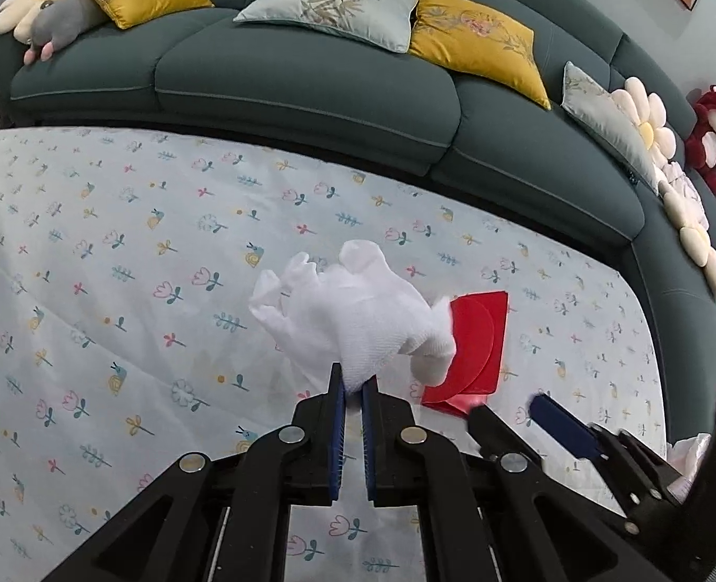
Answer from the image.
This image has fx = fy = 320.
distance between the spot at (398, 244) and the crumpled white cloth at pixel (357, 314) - 17.1 cm
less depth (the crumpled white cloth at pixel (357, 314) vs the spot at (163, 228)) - the crumpled white cloth at pixel (357, 314)
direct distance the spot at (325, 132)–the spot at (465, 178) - 33.0 cm
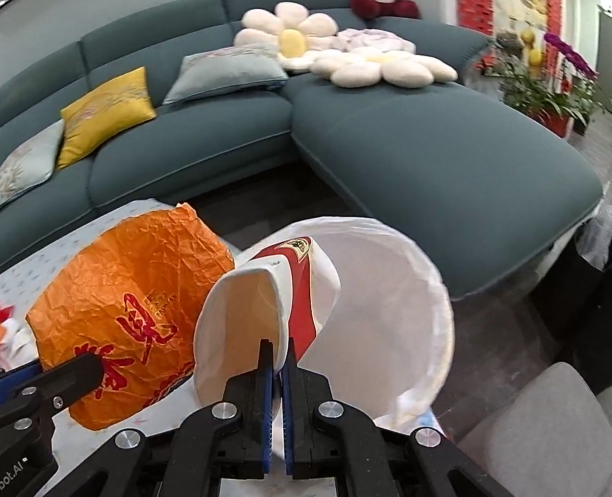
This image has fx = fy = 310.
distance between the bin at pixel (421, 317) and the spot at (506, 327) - 62.3 cm
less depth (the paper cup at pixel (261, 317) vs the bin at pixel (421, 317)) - the paper cup
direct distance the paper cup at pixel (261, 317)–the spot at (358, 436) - 5.5 cm
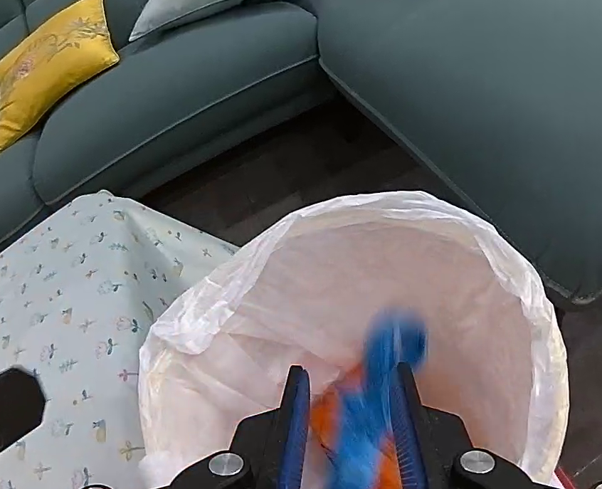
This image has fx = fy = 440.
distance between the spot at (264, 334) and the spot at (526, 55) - 48.0 cm
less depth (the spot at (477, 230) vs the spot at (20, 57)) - the spot at (477, 230)
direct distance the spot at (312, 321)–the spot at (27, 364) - 27.5 cm
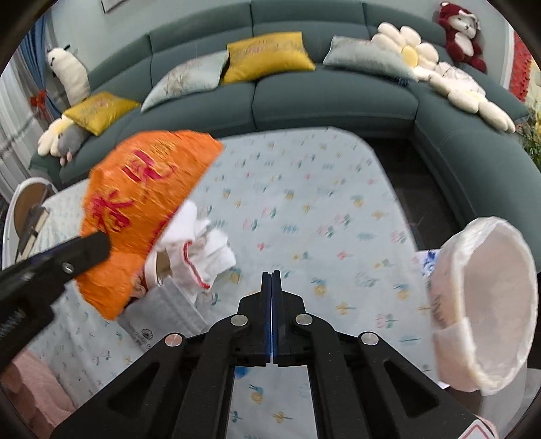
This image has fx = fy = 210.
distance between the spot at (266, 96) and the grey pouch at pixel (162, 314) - 77.7 cm
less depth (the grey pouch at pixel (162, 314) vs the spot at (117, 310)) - the spot at (117, 310)
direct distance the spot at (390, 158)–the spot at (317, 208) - 93.8 cm
